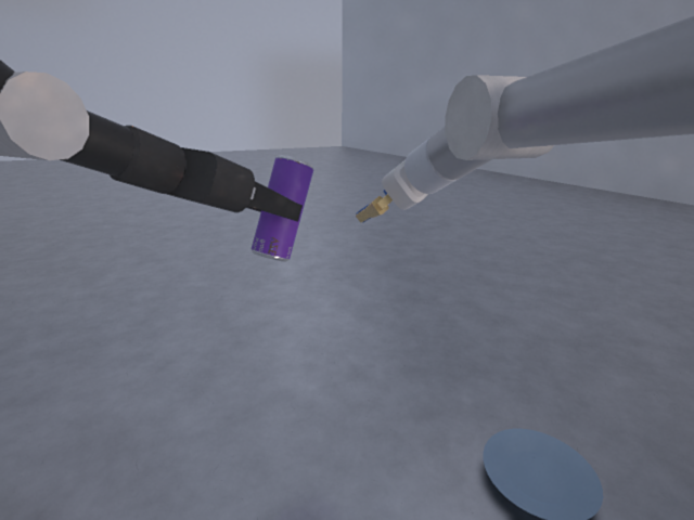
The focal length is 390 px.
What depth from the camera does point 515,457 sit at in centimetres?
54.7

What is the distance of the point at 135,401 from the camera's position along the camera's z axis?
65.0 cm

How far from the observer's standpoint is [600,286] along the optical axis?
1089 millimetres

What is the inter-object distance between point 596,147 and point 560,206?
726 millimetres

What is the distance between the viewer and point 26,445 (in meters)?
0.564

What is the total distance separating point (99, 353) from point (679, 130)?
905mm

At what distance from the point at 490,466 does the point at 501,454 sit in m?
0.033

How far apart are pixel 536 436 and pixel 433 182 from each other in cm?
41.8

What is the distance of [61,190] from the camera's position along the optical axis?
7.393ft

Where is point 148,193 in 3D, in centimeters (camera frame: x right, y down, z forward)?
(-110.5, -37.0, 219.1)

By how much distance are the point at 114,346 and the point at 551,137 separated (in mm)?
850

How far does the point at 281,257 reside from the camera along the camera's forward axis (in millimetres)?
511

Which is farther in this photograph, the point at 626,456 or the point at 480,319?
the point at 480,319

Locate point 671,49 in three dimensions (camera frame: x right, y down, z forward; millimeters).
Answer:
(139, -90, 169)

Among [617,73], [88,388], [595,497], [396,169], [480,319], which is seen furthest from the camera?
[480,319]

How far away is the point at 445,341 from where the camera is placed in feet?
2.704

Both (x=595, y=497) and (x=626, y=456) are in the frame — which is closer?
(x=595, y=497)

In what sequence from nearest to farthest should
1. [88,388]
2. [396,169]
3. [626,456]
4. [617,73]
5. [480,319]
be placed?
[617,73], [396,169], [626,456], [88,388], [480,319]

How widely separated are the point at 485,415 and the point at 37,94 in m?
0.665

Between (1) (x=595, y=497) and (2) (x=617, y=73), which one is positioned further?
(1) (x=595, y=497)

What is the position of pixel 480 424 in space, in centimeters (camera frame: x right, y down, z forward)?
(20.7, 25.4, 61.0)

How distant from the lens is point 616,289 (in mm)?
1070

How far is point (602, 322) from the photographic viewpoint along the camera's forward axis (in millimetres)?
906
